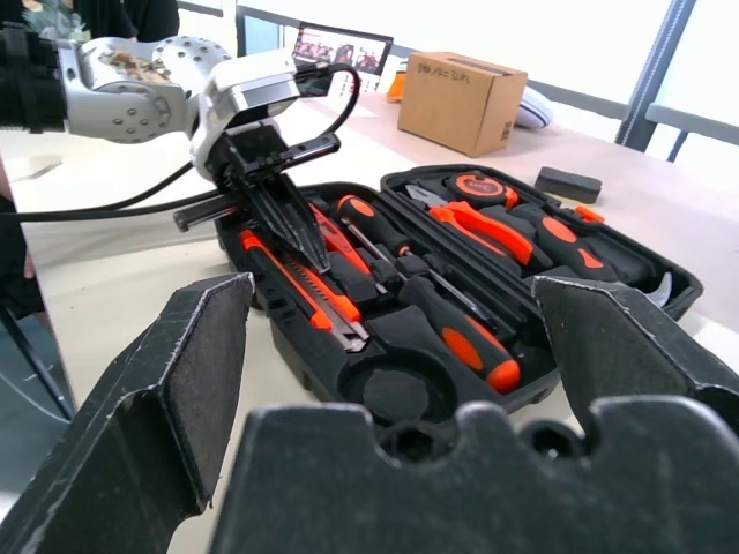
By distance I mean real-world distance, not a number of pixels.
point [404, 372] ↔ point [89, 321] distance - 19.2 centimetres
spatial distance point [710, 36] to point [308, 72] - 75.5 centimetres
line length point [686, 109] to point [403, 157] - 52.5 centimetres
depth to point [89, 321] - 27.4 centimetres
